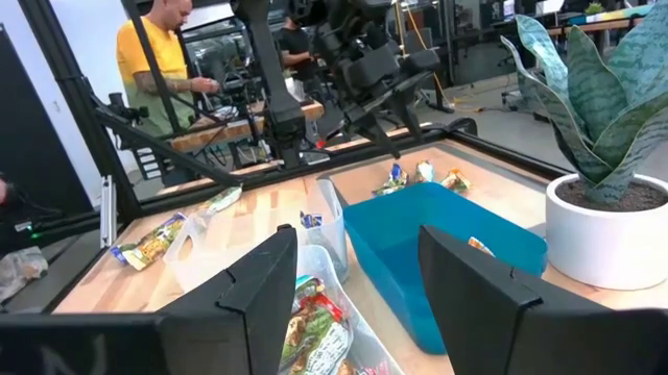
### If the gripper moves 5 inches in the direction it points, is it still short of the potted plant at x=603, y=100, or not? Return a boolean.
true

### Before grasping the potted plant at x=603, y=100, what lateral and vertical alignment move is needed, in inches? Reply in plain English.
Jog 8.1 inches to the right and 1.1 inches up.

